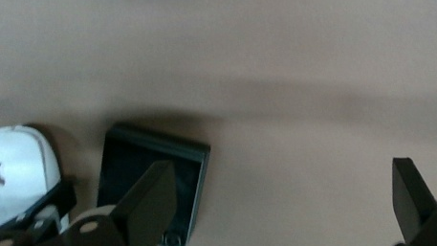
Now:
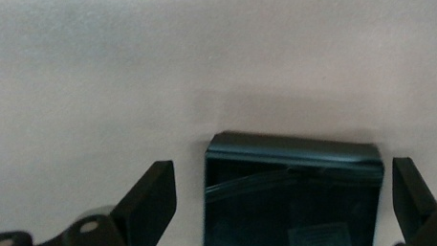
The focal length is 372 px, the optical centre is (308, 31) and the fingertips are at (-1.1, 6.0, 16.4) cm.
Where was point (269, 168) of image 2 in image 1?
[141, 148]
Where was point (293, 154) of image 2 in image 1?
[155, 141]
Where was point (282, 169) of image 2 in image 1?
[148, 150]
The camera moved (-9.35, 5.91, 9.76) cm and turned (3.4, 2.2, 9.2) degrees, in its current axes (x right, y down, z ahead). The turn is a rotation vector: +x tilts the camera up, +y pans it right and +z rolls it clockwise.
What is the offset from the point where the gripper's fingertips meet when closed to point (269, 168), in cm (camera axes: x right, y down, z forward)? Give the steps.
Match in image 1: (141, 148)
Lens distortion: small
Corrected for the turn = (141, 148) rotated by (-3.4, -2.2, -9.2) degrees = (143, 203)
Disparity in x = 143 - 269 = -126 px
Pixels from centre = 143 - 308 = -165 px
Depth = (focal length * move right - pixels from centre * move ahead) / disparity = (372 * (-9.35) - (-165) * 9.76) / (-126) = (-3478.2 - (-1610.4)) / (-126) = -1867.8 / (-126) = 14.8 cm
Right of the camera = (x - centre x) * depth / focal length = (269 - 308) * 14.8 / 372 = -1.6 cm
Down from the camera = (y - centre y) * depth / focal length = (168 - 31) * 14.8 / 372 = 5.5 cm
Offset = (right, down, depth) - fingertips = (-1.6, 5.5, 14.8) - (-1.1, 6.0, 16.4) = (-0.5, -0.5, -1.6) cm
Between the fingers? yes
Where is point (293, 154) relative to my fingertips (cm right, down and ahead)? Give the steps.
Match in image 1: (155, 141)
Lens distortion: small
Corrected for the turn = (155, 141) rotated by (-3.4, -2.2, -9.2) degrees = (157, 193)
Disparity in x = 157 - 293 = -136 px
Pixels from centre = 157 - 308 = -151 px
Depth = (focal length * move right - pixels from centre * move ahead) / disparity = (372 * (-9.35) - (-151) * 9.76) / (-136) = (-3478.2 - (-1473.76)) / (-136) = -2004.44 / (-136) = 14.7 cm
Right of the camera = (x - centre x) * depth / focal length = (293 - 308) * 14.7 / 372 = -0.6 cm
Down from the camera = (y - centre y) * depth / focal length = (154 - 31) * 14.7 / 372 = 4.9 cm
Offset = (right, down, depth) - fingertips = (-0.6, 4.9, 14.7) - (-1.1, 6.0, 16.4) = (0.5, -1.1, -1.7) cm
Between the fingers? maybe
